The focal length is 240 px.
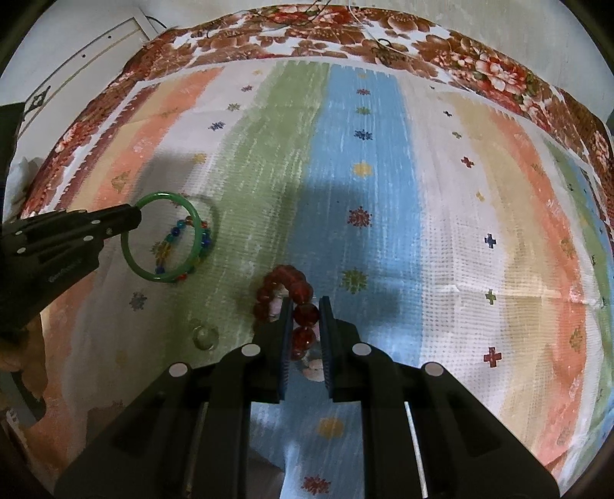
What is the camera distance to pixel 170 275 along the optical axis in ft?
0.587

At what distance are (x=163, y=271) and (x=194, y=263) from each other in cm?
3.6

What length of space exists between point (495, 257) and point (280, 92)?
0.358 metres

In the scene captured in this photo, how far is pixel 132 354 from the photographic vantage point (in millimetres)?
155

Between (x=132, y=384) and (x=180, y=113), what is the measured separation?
1.261 ft

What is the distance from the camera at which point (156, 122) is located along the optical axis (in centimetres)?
29.7

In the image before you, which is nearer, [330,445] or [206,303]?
[330,445]

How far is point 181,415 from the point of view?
4.6 centimetres

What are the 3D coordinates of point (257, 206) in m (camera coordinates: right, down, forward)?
(-0.047, -0.040, 0.217)

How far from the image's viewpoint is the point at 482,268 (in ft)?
0.589

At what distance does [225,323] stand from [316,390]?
0.285 ft

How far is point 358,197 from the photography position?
215 mm

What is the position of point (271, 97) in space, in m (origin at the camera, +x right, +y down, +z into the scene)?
(-0.053, -0.225, 0.297)

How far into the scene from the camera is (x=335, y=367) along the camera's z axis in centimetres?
6.9

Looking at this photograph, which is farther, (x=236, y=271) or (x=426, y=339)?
(x=236, y=271)

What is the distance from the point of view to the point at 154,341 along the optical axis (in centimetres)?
16.2

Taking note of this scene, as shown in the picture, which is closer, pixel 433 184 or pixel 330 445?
pixel 330 445

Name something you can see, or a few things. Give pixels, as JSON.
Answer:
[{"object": "bangle", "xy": [143, 273]}, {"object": "small clear ring", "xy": [205, 337]}, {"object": "red bead bracelet", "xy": [303, 290]}]
